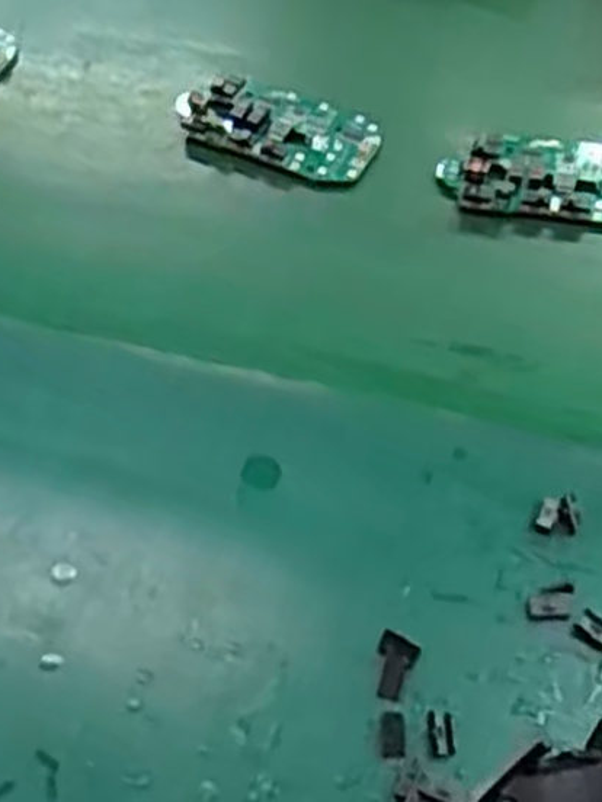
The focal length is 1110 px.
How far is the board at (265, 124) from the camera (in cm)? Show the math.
Opposite edges: (177, 95), (374, 160)
True size ≈ 9.7 cm
Apparent size = √((374 - 177)² + (160 - 95)²) = 207 px
Distance = focal length · true size / apparent size = 1110 · 9.7 / 207 = 52.0 cm
